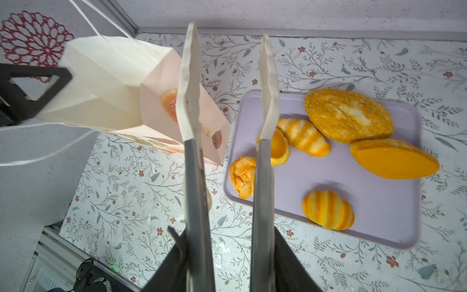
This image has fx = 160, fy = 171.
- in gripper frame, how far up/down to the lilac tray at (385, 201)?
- down by 15.5cm
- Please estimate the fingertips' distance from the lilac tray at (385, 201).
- 38.4cm
